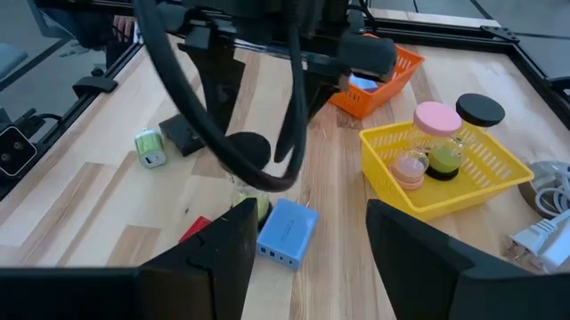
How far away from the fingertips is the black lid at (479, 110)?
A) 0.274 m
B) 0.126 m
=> A
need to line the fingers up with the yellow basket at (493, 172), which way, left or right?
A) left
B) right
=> B
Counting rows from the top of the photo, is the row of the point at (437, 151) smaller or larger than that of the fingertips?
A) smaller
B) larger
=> A
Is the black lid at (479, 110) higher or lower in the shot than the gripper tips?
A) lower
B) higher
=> B
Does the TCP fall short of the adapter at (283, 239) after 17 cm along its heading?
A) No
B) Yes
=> A
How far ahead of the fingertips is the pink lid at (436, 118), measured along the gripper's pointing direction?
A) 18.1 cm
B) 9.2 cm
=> A
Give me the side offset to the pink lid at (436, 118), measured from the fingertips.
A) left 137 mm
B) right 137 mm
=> B
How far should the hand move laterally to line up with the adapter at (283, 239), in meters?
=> Left 0.012 m.
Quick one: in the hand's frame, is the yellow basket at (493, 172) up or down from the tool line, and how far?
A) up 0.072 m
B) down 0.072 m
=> B
